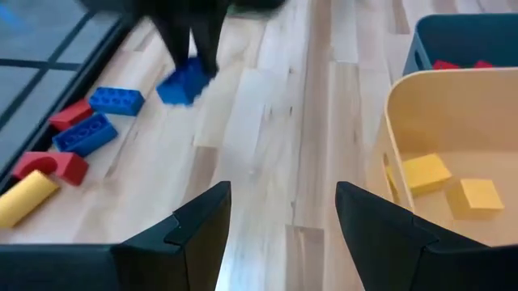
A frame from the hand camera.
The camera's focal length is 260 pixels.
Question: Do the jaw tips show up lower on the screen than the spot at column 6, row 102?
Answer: Yes.

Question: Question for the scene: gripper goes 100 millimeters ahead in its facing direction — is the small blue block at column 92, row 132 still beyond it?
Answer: Yes

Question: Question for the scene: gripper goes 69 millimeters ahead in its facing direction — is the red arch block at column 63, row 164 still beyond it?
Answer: Yes

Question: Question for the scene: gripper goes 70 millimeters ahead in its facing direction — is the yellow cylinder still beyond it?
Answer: Yes

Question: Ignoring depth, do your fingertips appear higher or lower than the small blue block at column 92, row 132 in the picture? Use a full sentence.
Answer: In the picture, the fingertips appear lower than the small blue block at column 92, row 132.

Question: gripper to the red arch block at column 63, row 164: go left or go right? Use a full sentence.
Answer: To bring the tool in line with the red arch block at column 63, row 164, nudge it left.

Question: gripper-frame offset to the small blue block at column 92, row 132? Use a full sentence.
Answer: The fingertips will meet the small blue block at column 92, row 132 after a gripper-frame move of 225 millimeters left, 39 millimeters down and 219 millimeters forward.

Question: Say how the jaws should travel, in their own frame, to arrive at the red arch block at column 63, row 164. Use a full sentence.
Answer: In the end effector's frame, the offset from the fingertips to the red arch block at column 63, row 164 is 233 millimeters left, 62 millimeters down and 170 millimeters forward.

